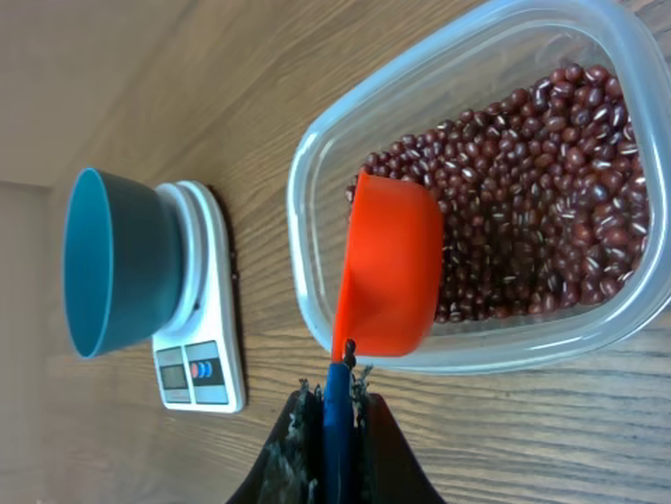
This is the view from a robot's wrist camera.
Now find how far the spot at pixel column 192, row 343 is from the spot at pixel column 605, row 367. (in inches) Just about 13.6 inches.
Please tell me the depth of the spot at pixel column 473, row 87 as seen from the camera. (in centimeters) It's 18.0 centimeters away.
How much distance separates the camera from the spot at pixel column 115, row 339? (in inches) The depth is 14.5 inches.
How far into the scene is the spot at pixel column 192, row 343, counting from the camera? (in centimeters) Somewhere near 42.6 centimeters.
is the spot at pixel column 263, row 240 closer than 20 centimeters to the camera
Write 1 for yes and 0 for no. 0
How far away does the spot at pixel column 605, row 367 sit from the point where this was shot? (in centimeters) 18.4 centimeters or so.
